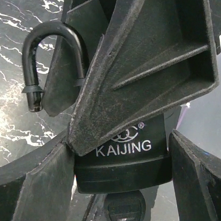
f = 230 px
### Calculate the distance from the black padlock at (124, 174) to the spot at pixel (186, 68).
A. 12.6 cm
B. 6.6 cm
B. 6.6 cm

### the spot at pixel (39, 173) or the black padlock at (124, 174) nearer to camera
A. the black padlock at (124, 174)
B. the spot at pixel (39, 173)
B. the spot at pixel (39, 173)

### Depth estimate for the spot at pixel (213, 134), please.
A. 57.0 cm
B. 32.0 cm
A. 57.0 cm

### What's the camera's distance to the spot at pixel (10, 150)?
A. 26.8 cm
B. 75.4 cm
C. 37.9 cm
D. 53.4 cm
C. 37.9 cm

